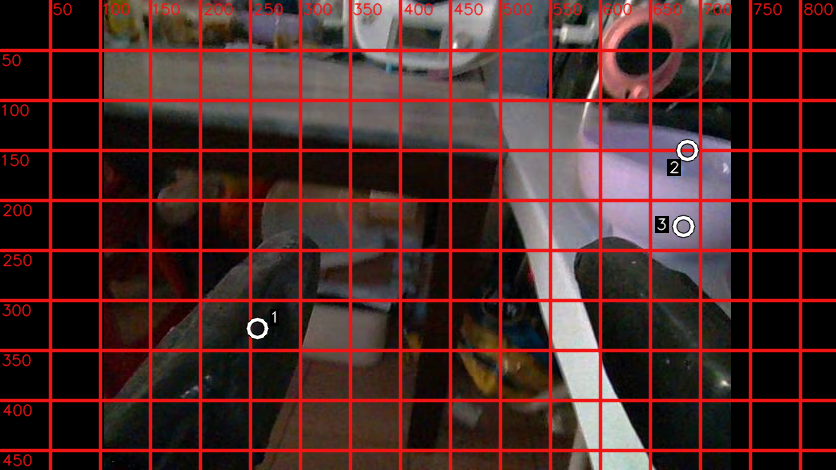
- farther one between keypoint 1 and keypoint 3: Keypoint 3
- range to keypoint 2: 31.1cm
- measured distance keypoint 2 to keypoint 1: 35.0cm
